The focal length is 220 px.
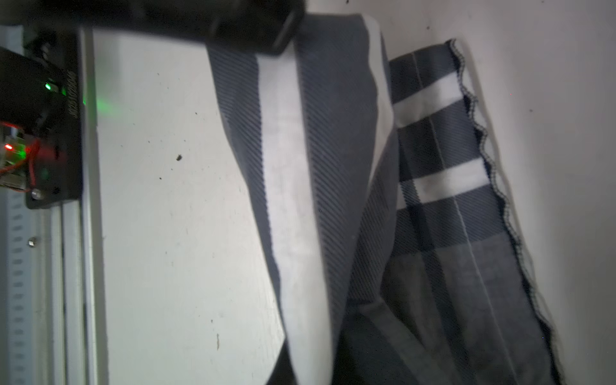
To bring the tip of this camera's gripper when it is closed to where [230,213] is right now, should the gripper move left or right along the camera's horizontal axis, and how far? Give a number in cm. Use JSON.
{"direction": "left", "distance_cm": 5.6}

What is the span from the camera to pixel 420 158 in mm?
121

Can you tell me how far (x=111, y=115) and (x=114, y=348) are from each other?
19.5 cm

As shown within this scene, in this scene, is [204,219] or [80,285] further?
[80,285]

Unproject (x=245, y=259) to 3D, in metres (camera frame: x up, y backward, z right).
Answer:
(-0.044, -0.151, -0.043)

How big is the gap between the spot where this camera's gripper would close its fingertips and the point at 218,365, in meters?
0.108

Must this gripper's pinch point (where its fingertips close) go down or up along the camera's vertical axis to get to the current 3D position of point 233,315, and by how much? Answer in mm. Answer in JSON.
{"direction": "down", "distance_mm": 31}

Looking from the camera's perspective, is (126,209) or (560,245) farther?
(126,209)

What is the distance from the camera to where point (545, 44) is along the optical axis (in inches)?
4.26

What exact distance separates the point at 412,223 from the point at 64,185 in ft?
0.984

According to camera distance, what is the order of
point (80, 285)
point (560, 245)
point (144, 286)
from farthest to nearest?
point (80, 285)
point (144, 286)
point (560, 245)

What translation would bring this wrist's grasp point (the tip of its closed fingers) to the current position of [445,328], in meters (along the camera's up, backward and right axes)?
(-0.016, -0.018, 0.072)

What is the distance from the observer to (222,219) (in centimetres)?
15.9

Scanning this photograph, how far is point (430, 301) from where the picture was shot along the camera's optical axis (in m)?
0.116

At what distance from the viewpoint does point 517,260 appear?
0.347 feet

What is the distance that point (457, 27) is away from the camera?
4.70 inches

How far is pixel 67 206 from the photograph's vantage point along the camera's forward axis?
21.6cm

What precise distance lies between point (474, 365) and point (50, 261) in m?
0.360

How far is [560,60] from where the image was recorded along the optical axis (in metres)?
0.106

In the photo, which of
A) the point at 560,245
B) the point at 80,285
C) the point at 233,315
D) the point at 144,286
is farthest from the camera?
the point at 80,285

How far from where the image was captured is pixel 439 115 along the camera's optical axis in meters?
0.119

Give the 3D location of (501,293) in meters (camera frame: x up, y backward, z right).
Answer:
(-0.047, -0.106, 0.096)

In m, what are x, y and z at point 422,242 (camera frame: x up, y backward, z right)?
(-0.026, -0.118, 0.063)

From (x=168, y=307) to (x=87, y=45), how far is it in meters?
0.258

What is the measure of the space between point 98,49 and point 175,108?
125 mm

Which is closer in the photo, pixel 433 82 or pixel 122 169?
pixel 433 82

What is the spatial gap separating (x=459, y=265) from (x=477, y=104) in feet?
0.263
